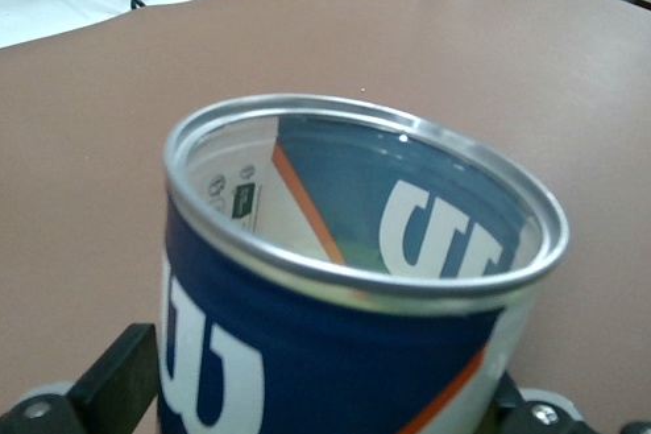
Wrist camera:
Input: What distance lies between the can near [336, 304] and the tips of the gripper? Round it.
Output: 8 cm
